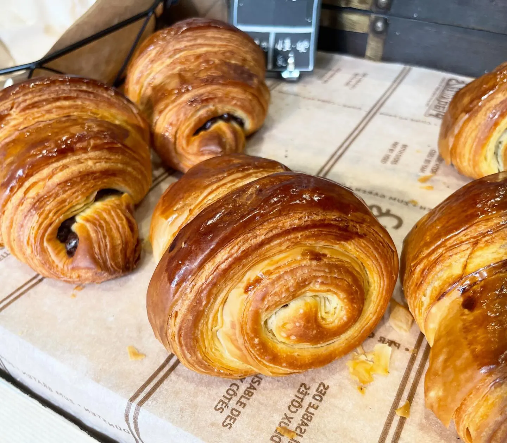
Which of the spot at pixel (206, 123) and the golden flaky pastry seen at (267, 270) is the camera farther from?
The spot at pixel (206, 123).
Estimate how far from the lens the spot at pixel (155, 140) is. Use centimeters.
36.1 centimetres.
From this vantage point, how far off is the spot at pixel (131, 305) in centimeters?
29.4 centimetres.
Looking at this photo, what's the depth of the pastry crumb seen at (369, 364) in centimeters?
26.9 centimetres.
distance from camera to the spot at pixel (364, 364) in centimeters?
26.9 centimetres.
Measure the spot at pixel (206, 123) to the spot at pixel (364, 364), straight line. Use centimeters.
15.7 centimetres.
